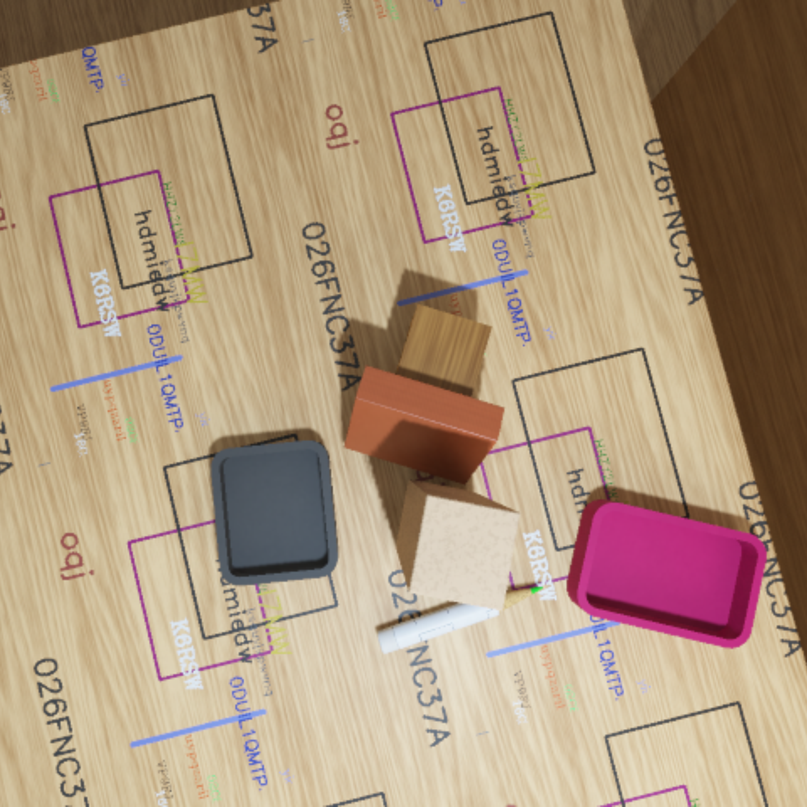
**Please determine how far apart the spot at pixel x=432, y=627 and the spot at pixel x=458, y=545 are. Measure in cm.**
18.3 cm

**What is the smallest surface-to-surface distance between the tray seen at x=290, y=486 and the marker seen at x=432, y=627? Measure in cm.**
6.2 cm

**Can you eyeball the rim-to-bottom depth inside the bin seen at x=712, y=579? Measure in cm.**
2.4 cm

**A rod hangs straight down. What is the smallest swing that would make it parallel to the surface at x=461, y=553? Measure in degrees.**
90°

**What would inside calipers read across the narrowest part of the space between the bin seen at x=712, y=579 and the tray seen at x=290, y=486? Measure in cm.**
18.9 cm

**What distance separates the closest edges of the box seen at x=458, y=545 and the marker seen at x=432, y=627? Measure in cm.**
3.0 cm

